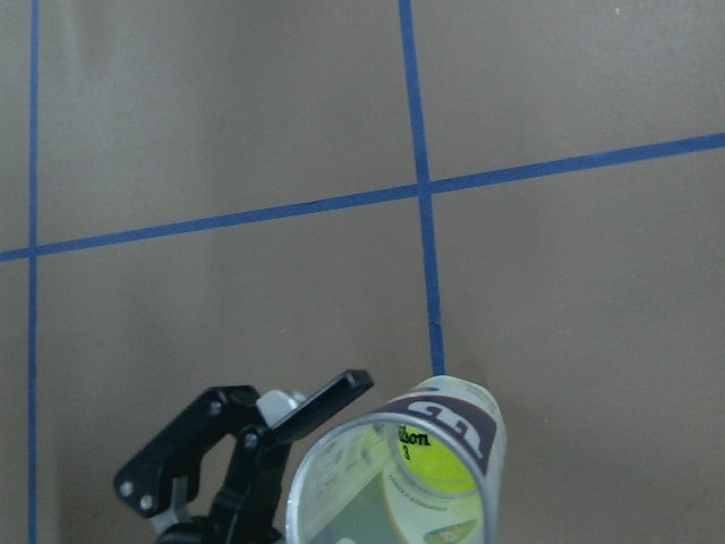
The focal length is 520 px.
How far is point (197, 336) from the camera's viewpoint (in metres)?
0.441

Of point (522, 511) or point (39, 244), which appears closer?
point (522, 511)

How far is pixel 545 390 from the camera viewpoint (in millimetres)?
366

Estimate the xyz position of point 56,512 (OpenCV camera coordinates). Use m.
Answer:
(-0.272, 0.215, 0.460)

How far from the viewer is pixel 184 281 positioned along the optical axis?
449mm

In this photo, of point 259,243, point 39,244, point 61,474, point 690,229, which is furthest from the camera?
point 39,244

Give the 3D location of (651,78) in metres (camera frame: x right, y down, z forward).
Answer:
(0.204, -0.135, 0.368)

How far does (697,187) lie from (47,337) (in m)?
0.547

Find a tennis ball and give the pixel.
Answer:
(436, 459)

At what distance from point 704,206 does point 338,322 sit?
0.270 m

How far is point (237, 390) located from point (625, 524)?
0.274 m

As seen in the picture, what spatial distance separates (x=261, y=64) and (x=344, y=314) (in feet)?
0.748

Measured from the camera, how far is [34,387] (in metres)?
0.479

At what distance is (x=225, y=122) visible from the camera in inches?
17.83

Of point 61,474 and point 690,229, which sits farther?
point 61,474

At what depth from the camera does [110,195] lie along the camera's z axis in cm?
47.7

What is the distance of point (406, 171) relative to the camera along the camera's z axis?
407 mm

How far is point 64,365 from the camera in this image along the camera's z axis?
0.473 meters
